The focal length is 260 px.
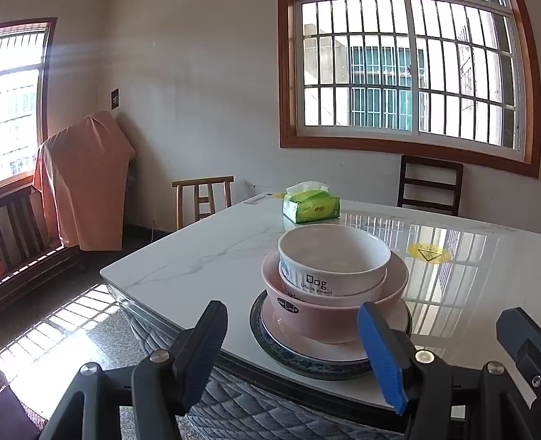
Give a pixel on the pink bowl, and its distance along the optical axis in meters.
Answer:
(330, 315), 0.191 meters

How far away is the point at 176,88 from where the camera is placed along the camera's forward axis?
5.634 feet

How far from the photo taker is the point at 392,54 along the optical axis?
3.894 feet

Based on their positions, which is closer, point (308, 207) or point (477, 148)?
point (308, 207)

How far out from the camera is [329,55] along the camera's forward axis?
137.3cm

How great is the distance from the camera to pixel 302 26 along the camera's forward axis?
1.327 meters

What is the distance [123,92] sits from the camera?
201.3cm

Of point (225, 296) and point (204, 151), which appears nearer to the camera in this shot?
point (225, 296)

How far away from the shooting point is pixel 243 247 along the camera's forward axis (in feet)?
1.805

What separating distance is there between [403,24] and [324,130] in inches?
35.09

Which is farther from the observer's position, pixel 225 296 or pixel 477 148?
pixel 477 148

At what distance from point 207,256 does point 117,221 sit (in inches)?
72.01

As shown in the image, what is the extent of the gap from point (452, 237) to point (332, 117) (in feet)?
3.913

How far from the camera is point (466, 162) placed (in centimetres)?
101.8

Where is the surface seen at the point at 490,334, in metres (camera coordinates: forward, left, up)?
(0.229, -0.296, -0.152)

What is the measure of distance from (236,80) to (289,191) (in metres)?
1.187

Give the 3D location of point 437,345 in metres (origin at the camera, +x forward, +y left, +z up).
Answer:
(0.239, -0.201, -0.151)

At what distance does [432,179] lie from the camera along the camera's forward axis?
113.8 centimetres
